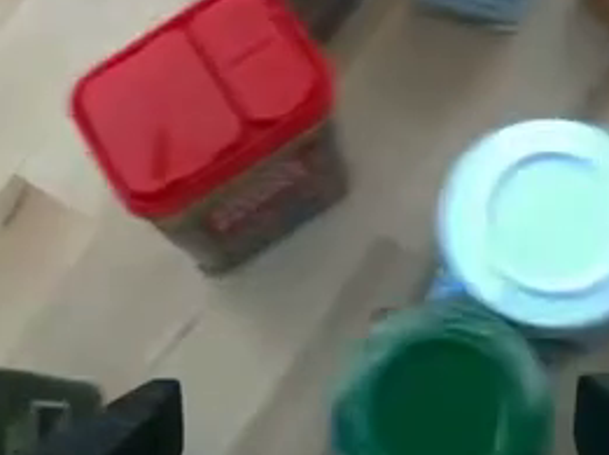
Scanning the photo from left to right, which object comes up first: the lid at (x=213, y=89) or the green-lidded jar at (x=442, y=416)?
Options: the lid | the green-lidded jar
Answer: the lid
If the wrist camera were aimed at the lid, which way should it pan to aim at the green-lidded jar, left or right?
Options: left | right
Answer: right
